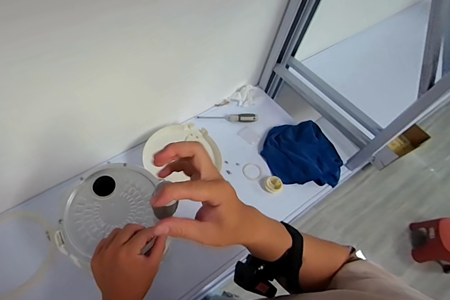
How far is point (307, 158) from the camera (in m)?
0.764
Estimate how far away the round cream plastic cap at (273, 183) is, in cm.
74.6
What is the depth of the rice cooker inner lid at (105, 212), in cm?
49.8
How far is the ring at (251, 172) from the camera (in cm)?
77.9
